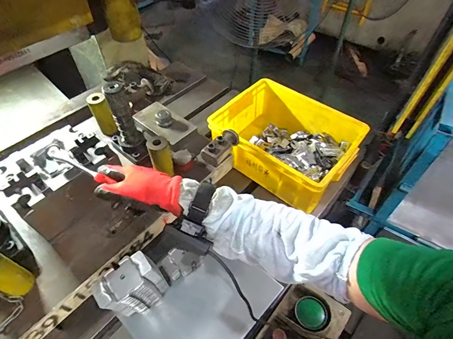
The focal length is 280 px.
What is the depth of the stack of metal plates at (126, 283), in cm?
49.6
